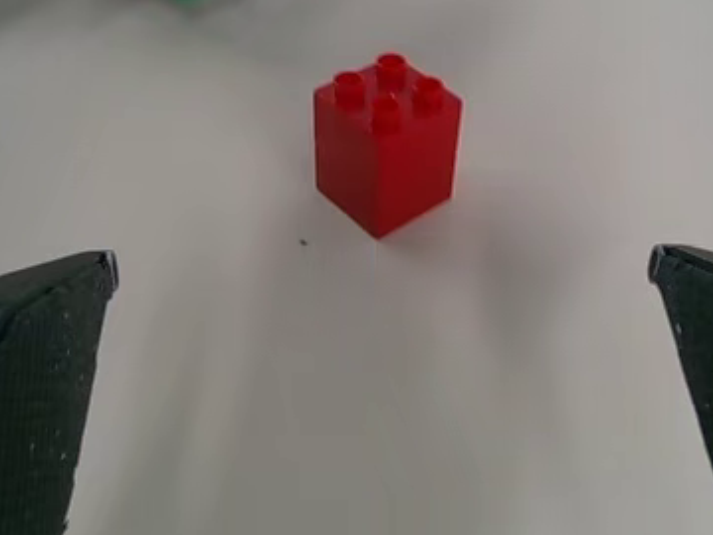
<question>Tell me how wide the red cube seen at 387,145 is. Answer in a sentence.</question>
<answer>In reality, the red cube seen at 387,145 is 4.4cm wide.</answer>
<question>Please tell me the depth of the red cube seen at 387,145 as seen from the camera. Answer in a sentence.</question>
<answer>Relative to the camera, the red cube seen at 387,145 sits at a depth of 21.5cm.</answer>
